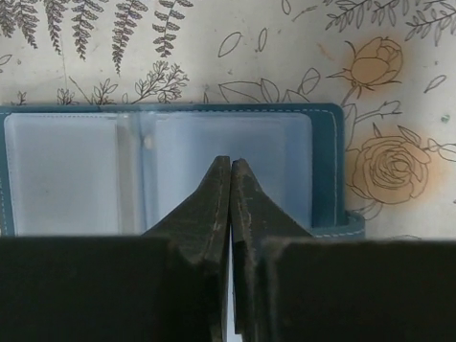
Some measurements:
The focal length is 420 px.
forward gap from the jaw tips along the gripper's pointing direction to the steel-blue card holder located at <99, 165> (meters): 0.019
hand lateral shift for the steel-blue card holder located at <99, 165> (meters; use signs: + is right): -0.059
